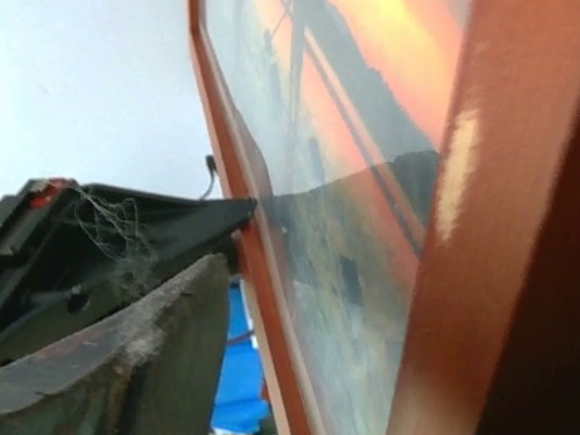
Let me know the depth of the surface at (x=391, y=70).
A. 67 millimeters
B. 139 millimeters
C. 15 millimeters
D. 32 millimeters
B
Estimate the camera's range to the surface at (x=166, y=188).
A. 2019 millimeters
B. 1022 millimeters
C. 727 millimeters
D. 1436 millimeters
B
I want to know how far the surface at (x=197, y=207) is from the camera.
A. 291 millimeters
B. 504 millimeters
A
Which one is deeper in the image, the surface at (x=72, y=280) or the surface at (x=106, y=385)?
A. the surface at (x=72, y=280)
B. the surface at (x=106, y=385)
A
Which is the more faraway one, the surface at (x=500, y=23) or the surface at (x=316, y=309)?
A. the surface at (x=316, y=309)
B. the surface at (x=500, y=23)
A
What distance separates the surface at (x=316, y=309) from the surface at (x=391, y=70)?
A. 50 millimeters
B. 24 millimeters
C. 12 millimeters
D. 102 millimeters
D
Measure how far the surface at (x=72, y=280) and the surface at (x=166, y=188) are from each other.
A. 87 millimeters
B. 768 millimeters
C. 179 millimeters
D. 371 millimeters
B
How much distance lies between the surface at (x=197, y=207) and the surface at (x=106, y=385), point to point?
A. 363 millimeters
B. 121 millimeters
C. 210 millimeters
C
